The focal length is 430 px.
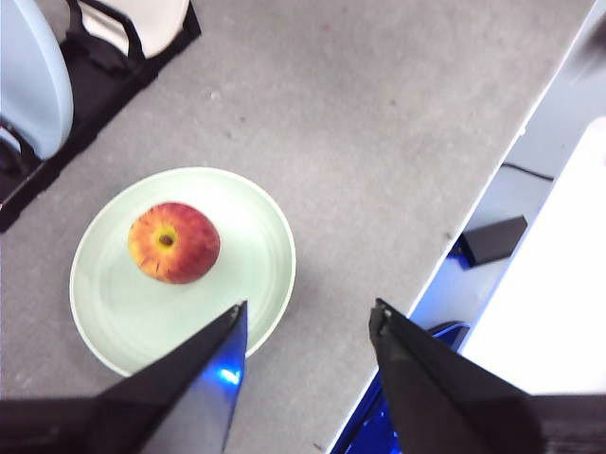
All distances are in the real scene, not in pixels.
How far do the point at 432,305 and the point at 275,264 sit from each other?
2.890 feet

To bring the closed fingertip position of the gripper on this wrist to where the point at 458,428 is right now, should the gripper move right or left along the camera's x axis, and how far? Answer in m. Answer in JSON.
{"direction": "right", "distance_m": 0.026}

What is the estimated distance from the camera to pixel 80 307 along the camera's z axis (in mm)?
376

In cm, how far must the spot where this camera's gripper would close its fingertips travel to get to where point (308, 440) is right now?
26.5

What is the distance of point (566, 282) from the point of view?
37.9cm

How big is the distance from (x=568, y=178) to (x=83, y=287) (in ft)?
1.53

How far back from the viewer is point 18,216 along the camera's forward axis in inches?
17.12

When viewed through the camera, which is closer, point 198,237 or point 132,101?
point 198,237

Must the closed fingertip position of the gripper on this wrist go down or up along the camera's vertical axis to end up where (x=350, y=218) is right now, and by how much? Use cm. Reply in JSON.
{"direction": "up", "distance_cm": 3.7}

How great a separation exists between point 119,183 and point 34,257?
10.6cm

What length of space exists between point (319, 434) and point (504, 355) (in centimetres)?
16.6

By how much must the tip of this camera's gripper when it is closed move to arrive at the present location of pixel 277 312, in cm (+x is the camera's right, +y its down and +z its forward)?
(-2.8, 4.8, 24.4)

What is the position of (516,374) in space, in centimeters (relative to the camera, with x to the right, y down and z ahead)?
(16.8, 11.9, 35.1)

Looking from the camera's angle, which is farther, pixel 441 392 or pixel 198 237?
pixel 198 237

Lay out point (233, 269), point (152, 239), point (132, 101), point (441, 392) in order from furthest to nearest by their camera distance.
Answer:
1. point (132, 101)
2. point (233, 269)
3. point (152, 239)
4. point (441, 392)

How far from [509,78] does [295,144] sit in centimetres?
25.1

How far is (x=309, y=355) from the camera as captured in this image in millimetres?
378

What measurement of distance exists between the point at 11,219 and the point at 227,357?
0.43m

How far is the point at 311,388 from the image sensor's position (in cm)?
36.8

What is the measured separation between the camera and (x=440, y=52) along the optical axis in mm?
499

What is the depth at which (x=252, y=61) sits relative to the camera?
1.646ft

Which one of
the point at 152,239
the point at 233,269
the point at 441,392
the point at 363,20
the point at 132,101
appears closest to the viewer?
the point at 441,392

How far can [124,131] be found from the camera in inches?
18.51

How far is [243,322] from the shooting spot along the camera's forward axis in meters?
0.12

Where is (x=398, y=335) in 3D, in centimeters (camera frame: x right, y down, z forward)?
(2.1, 2.6, 10.5)

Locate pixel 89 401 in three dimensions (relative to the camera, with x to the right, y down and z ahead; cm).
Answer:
(-2.9, 2.3, 5.7)
